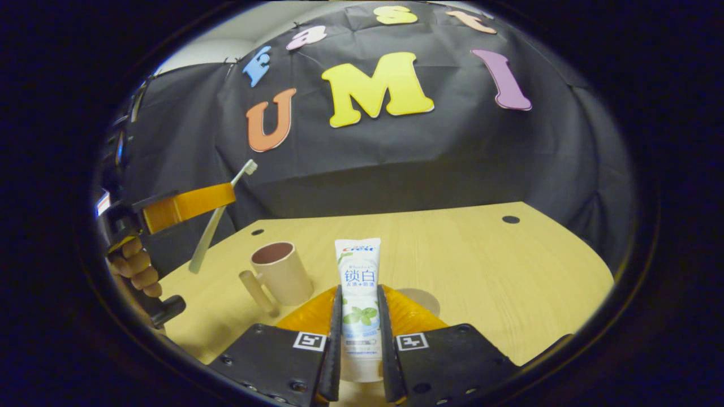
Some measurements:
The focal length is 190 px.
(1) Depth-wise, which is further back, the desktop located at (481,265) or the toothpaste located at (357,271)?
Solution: My answer is the desktop.
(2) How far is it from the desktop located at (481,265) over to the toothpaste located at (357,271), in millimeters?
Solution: I'd say 253 mm.
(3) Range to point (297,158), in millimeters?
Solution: The depth is 610 mm.
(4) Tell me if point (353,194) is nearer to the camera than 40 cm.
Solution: no
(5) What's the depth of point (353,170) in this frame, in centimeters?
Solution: Around 56.1 cm.
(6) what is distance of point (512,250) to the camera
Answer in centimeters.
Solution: The depth is 26.6 cm.
